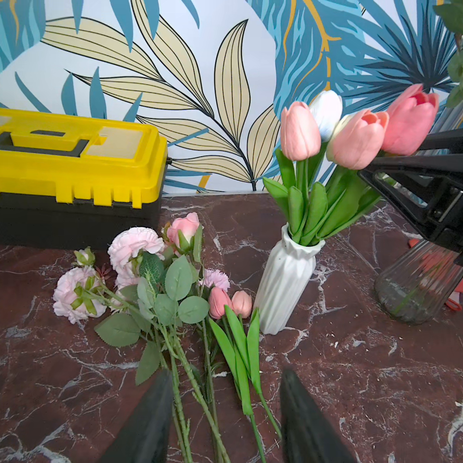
<question>Ignoring horizontal offset, is the white vase at (290, 266) down or up from the white tulip at (326, 107) in the frame?</question>
<answer>down</answer>
<question>left or right: the white vase at (290, 266) position relative to gripper in the image?</question>
<answer>right</answer>
<question>Tell me if the white tulip at (326, 107) is on the right or left side of the gripper as shown in the photo.</question>
<answer>right</answer>
<question>Does moving the gripper forward 20 in result in the fingertips passing the white vase at (290, 266)? (yes/no)</question>
<answer>yes</answer>
<question>After the gripper moves 5 in in its pointing direction, are the fingertips short of the point level with the white tulip at (326, 107)? (yes/no)</question>
<answer>yes</answer>
